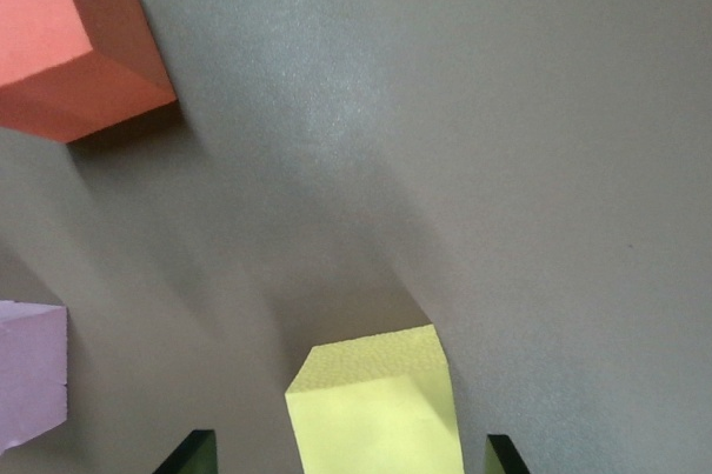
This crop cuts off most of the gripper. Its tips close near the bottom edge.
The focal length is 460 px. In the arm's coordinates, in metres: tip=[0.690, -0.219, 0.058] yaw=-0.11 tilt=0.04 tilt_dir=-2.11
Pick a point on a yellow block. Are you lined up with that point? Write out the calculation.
Yellow block: pixel (370, 398)
Spot straight below the gripper: (351, 456)
Error right in the picture: about 0.007 m
Error up in the picture: about 0.022 m
Picture right, in the arm's axes = (cos(yaw), sin(yaw)) = (cos(-0.11), sin(-0.11)) = (0.994, -0.110)
Picture up, in the arm's axes = (-sin(yaw), cos(yaw)) = (0.110, 0.994)
Move = error right * picture right + error up * picture up = 0.007 * (0.994, -0.110) + 0.022 * (0.110, 0.994) = (0.009, 0.021) m
Goal = tip + move = (0.690, -0.219) + (0.009, 0.021) = (0.699, -0.198) m
Length of the move = sqrt(0.009^2 + 0.021^2) = 0.023 m
Lined up (within 0.02 m)? 0.023 >= 0.02, so no
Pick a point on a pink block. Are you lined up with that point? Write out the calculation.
Pink block: pixel (32, 327)
Spot straight below the gripper: (351, 456)
Error right in the picture: about -0.149 m
Error up in the picture: about 0.040 m
Picture right, in the arm's axes = (cos(yaw), sin(yaw)) = (cos(-0.11), sin(-0.11)) = (0.994, -0.110)
Picture up, in the arm's axes = (-sin(yaw), cos(yaw)) = (0.110, 0.994)
Move = error right * picture right + error up * picture up = -0.149 * (0.994, -0.110) + 0.040 * (0.110, 0.994) = (-0.144, 0.056) m
Goal = tip + move = (0.690, -0.219) + (-0.144, 0.056) = (0.546, -0.163) m
Length of the move = sqrt((-0.144)^2 + 0.056^2) = 0.155 m
Lined up (within 0.02 m)? 0.155 >= 0.02, so no
